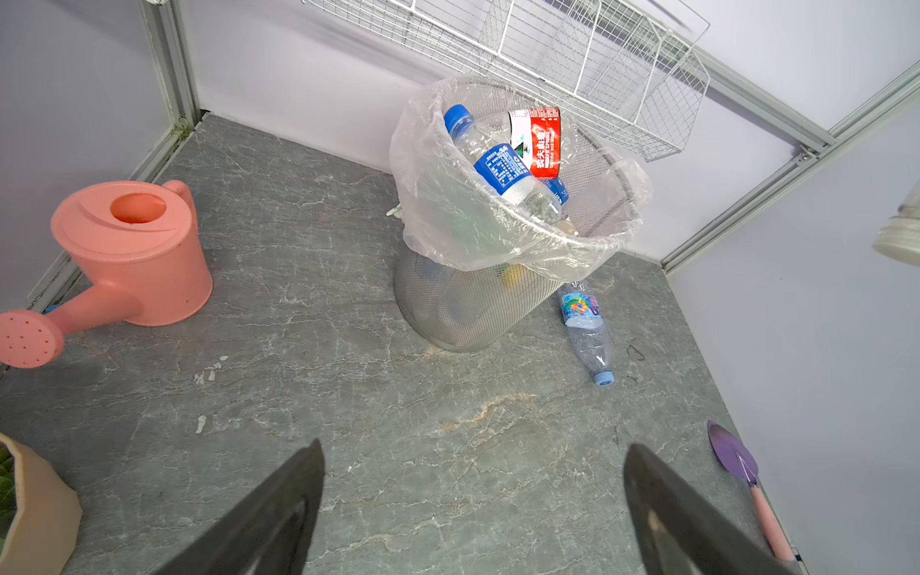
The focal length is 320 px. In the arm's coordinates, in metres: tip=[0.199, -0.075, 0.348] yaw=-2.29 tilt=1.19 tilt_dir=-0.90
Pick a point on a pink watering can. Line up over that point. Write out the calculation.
Pink watering can: pixel (126, 226)
Where the gripper would land: (330, 535)
Error right in the picture ≈ -0.246 m
Error up in the picture ≈ 0.208 m
Picture right, in the arm's axes = (cos(yaw), sin(yaw)) = (cos(-2.29), sin(-2.29)) = (-0.659, -0.752)
Picture up, in the arm's axes = (-sin(yaw), cos(yaw)) = (0.752, -0.659)
Move = error right * picture right + error up * picture up = -0.246 * (-0.659, -0.752) + 0.208 * (0.752, -0.659) = (0.319, 0.048) m
Target = tip + move = (0.199, -0.075) + (0.319, 0.048) = (0.518, -0.027) m
Length of the move = sqrt(0.319^2 + 0.048^2) = 0.323 m
Lined up before moving (within 0.02 m)? 0.323 >= 0.02, so no
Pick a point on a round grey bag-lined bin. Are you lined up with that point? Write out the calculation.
Round grey bag-lined bin: pixel (458, 306)
Where the gripper would land: (330, 535)
Error right in the picture ≈ 0.091 m
Error up in the picture ≈ 0.221 m
Picture right, in the arm's axes = (cos(yaw), sin(yaw)) = (cos(-2.29), sin(-2.29)) = (-0.659, -0.752)
Picture up, in the arm's axes = (-sin(yaw), cos(yaw)) = (0.752, -0.659)
Move = error right * picture right + error up * picture up = 0.091 * (-0.659, -0.752) + 0.221 * (0.752, -0.659) = (0.106, -0.214) m
Target = tip + move = (0.199, -0.075) + (0.106, -0.214) = (0.305, -0.289) m
Length of the move = sqrt(0.106^2 + (-0.214)^2) = 0.239 m
Lined up (within 0.02 m)? 0.239 >= 0.02, so no
